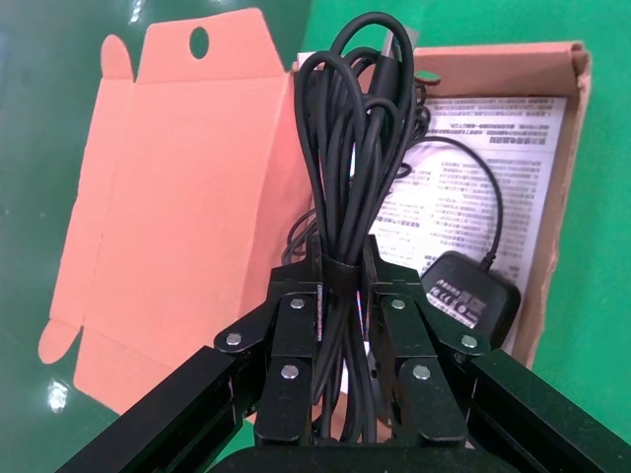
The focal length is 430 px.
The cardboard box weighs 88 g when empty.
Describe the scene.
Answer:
A black two-jaw gripper holds a bundle of black cable above an open cardboard box on a green surface. Inside the box are a sheet of printed paper and a black device with a cable attached. The box's flap is folded open to the left.
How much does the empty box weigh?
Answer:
88 g
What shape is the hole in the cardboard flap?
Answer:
Oval
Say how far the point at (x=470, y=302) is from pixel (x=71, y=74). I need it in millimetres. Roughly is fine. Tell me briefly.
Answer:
About 540 millimetres.
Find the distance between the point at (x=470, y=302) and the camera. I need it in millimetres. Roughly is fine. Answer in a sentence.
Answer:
Its depth is about 233 millimetres.
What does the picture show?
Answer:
A robotic gripper is grasping a bundle of black cable over an open cardboard box.
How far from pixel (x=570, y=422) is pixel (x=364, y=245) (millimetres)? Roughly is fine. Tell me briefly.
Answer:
Straight line: 86 millimetres.
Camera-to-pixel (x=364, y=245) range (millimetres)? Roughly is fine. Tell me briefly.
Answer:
Roughly 155 millimetres.
